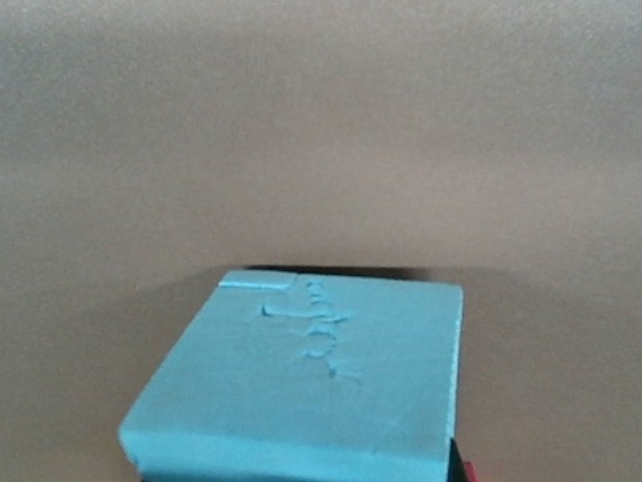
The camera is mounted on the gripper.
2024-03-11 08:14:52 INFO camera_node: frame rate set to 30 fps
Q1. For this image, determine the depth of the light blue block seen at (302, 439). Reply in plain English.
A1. Relative to the camera, the light blue block seen at (302, 439) sits at a depth of 110 millimetres.

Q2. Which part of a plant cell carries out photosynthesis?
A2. The chloroplast

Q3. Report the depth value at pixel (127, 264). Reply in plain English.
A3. As far as I can tell, pixel (127, 264) is 171 millimetres from the camera.

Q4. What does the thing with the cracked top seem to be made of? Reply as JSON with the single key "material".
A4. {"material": "foam"}

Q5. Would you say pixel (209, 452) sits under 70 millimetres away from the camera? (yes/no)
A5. no

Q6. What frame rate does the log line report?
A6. The frame rate was set to 30 fps.

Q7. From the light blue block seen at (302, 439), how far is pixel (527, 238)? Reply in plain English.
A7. The 3D distance between the light blue block seen at (302, 439) and pixel (527, 238) comes to 86 millimetres.

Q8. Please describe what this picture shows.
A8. A light blue block with cracks in its top sits in front of a plain, brownish-grey surface, with a tiny bit of pinkish red at the bottom edge.

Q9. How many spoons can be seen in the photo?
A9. None at all

